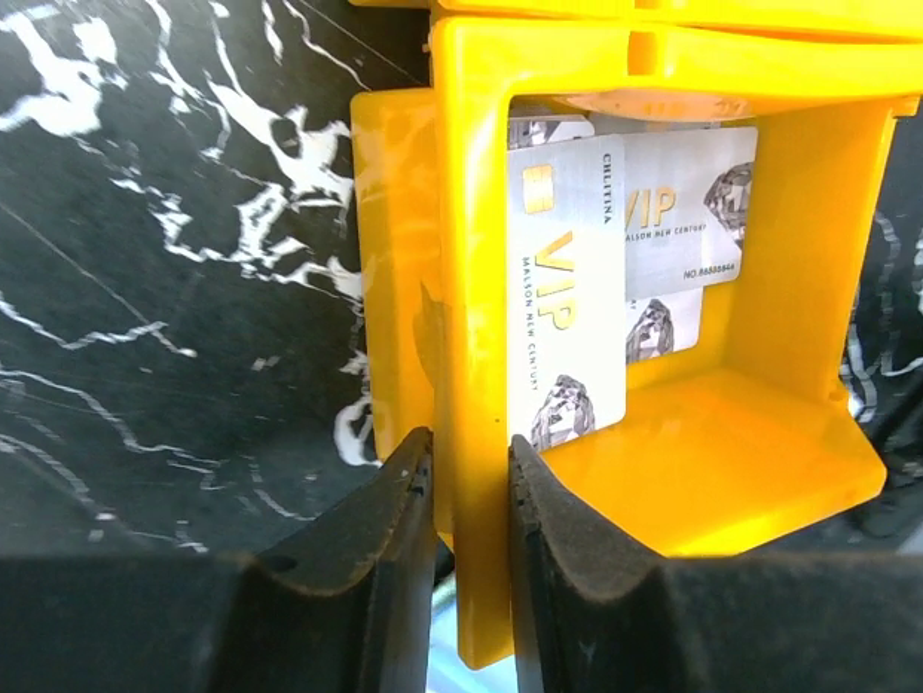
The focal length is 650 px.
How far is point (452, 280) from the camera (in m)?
0.105
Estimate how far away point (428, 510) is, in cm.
10.8
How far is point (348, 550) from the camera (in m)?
0.078
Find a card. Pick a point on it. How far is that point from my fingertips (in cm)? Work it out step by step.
Where the fingertips would meet: pixel (470, 440), depth ≈ 14.9 cm
Card: pixel (564, 222), depth ≈ 16.6 cm
Ahead = object depth − fingertip depth = 16.6 − 14.9 = 1.7 cm
Right of the fingertips ≈ 2.4 cm
Down from the fingertips ≈ -5.4 cm
Distance = √(ahead² + right² + down²) = √(1.7² + 2.4² + (-5.4)²) = 6.1 cm
